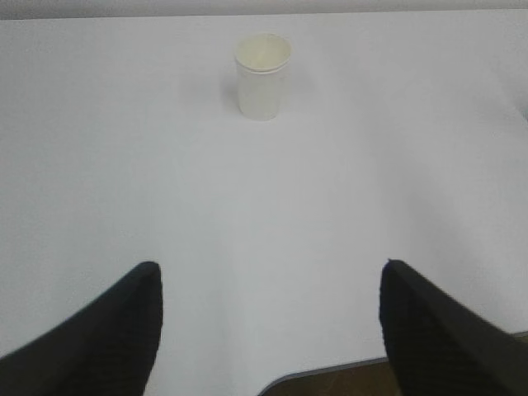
What is the distance between the camera and the upright paper cup at (x=263, y=76)?
[A] 75.4 centimeters
[B] 123.2 centimeters
[C] 46.1 centimeters
[D] 201.5 centimeters

[C] 46.1 centimeters

How far to the left or right of where the gripper is pointing is the upright paper cup at (x=263, y=76), in centimetres?

Left: 0.6 centimeters.

Robot, how far up or down in your own frame do you need to shift to line up with the upright paper cup at (x=263, y=76)?
[A] up: 2.5 centimeters
[B] down: 2.5 centimeters

[A] up: 2.5 centimeters

